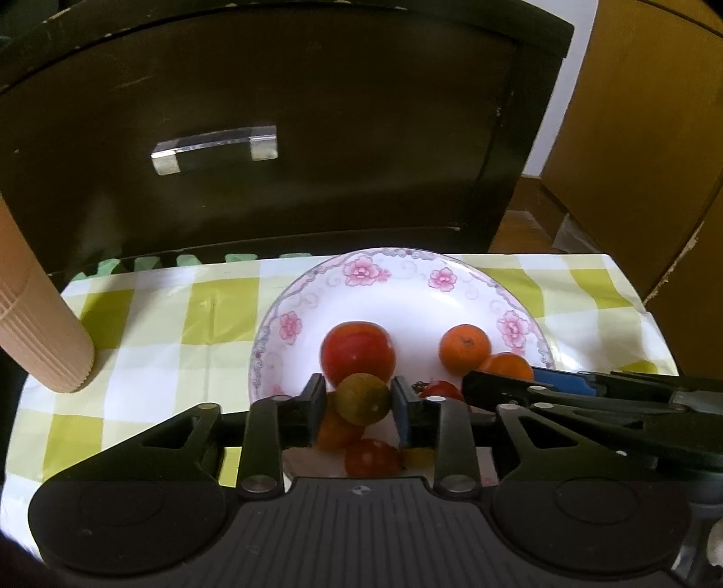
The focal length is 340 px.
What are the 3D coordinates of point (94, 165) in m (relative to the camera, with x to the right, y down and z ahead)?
(-0.208, -0.110, 0.187)

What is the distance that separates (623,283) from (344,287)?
0.295m

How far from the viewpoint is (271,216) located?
0.278 m

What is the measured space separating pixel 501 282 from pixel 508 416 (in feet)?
0.645

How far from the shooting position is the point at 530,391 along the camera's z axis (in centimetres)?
12.7

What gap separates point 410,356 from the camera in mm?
219

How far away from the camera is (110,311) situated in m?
0.223

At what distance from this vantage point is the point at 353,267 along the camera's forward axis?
23.4cm

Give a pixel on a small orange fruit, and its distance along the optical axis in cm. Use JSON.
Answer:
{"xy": [334, 428], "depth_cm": 16.2}

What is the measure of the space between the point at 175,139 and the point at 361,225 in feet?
0.598

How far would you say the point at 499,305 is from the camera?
22.3 cm

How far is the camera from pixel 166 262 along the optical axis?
26.4 centimetres

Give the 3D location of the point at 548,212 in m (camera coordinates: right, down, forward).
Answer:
(0.513, -0.253, 0.793)

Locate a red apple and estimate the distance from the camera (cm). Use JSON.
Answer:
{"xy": [356, 350], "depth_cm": 17.7}

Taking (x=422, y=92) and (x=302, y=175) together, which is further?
(x=302, y=175)

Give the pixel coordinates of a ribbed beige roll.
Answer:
(32, 334)

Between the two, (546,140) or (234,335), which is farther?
(546,140)

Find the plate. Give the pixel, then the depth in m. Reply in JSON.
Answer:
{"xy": [316, 289], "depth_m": 0.221}

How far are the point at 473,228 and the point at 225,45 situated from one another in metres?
0.288

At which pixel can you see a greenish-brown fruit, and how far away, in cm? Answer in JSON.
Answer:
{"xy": [363, 398], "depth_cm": 13.8}

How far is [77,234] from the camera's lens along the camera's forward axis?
227 millimetres

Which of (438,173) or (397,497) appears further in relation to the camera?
(438,173)

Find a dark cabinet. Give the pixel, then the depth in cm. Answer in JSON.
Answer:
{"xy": [316, 113], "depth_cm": 21.4}
